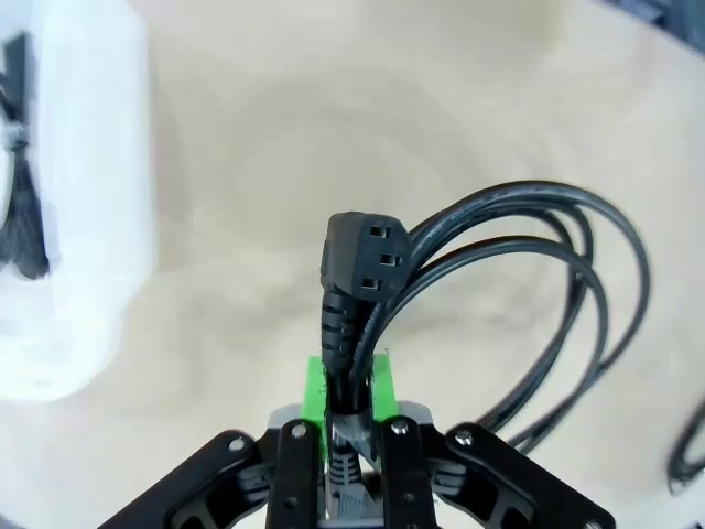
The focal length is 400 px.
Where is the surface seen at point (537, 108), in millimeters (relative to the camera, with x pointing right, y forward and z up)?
(114, 214, 100)

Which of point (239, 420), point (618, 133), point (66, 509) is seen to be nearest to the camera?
point (618, 133)

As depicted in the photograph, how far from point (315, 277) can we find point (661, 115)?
279mm

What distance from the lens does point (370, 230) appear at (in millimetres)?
104

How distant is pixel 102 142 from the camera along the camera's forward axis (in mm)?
202

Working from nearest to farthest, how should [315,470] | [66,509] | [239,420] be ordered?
1. [315,470]
2. [239,420]
3. [66,509]

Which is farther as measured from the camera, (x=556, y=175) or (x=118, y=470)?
(x=118, y=470)

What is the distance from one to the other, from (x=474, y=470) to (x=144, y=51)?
26.2cm

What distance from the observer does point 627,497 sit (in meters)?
0.33

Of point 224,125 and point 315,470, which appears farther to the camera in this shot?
point 224,125

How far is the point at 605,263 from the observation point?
0.24 meters

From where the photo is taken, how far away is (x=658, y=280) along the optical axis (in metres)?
0.25

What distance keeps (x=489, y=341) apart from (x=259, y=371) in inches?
6.17

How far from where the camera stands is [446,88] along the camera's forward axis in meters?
0.21

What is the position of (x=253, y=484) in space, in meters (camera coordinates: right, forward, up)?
(-0.025, 0.091, -0.055)

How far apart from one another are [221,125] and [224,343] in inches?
5.41

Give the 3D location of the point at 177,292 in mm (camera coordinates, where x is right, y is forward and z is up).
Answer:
(-111, 239, -14)

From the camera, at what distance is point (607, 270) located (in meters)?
0.25

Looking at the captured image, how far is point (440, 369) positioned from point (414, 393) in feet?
0.08

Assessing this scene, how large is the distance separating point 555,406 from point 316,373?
0.789ft

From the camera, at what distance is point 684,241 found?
24.3 cm

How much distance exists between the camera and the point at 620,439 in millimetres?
297

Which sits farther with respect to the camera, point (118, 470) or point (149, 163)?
point (118, 470)
